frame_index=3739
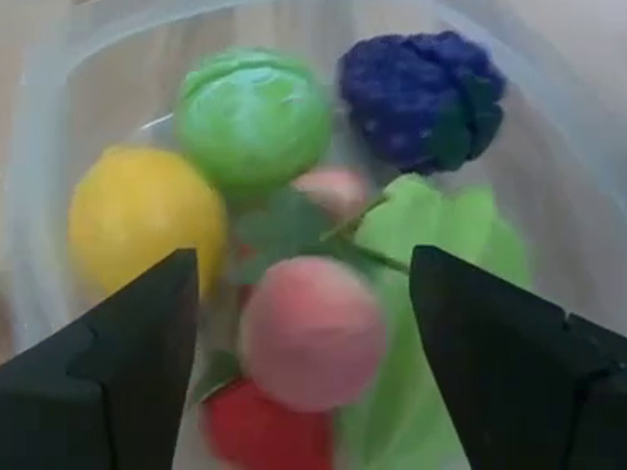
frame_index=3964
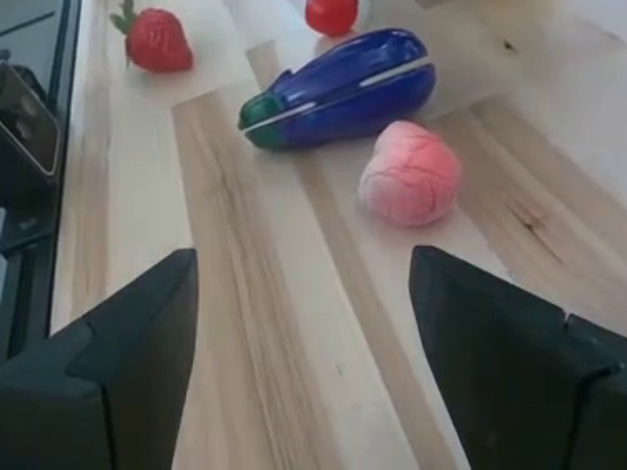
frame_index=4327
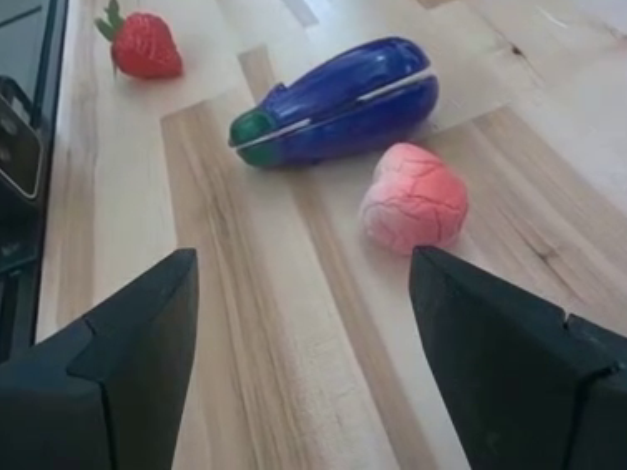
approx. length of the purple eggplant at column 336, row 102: 7.1 cm
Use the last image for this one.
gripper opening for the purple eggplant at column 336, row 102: 3.2 cm
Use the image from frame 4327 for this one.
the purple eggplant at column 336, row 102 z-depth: 17.8 cm
